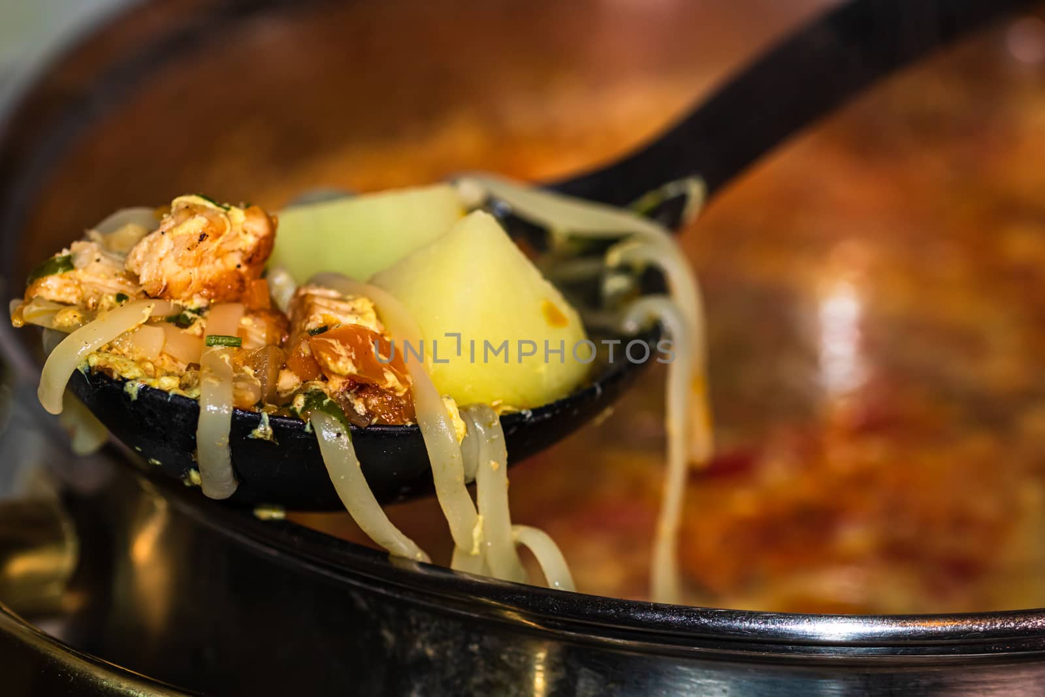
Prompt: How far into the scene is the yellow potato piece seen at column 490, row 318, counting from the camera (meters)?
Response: I'd say 0.243 m.

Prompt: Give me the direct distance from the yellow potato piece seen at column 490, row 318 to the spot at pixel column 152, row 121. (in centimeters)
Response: I'd say 16.0 cm.

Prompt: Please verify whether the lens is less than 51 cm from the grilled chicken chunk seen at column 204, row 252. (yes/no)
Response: Yes.

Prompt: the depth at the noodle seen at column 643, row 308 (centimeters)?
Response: Approximately 28.2 cm.

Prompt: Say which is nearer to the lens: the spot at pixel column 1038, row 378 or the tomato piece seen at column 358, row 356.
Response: That would be the tomato piece seen at column 358, row 356.

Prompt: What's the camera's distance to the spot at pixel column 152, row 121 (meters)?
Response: I'd estimate 0.368 m.

